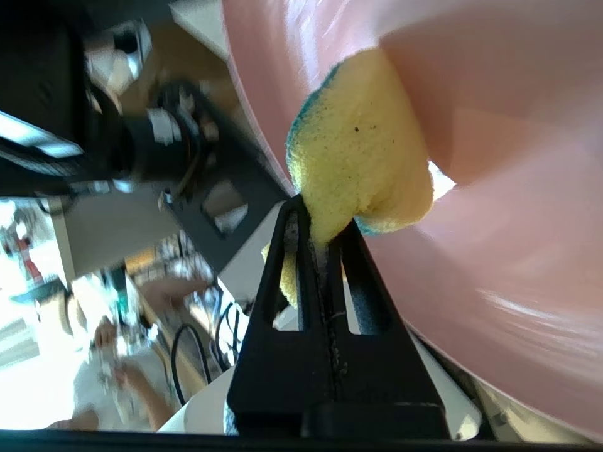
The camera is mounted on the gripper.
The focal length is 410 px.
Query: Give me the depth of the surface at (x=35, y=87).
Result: About 0.143 m
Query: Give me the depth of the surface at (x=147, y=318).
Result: About 1.893 m
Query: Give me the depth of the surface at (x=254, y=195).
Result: About 0.442 m
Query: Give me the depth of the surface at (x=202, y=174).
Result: About 0.477 m
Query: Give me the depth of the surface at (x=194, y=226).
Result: About 0.498 m
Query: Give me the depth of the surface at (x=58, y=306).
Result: About 3.112 m
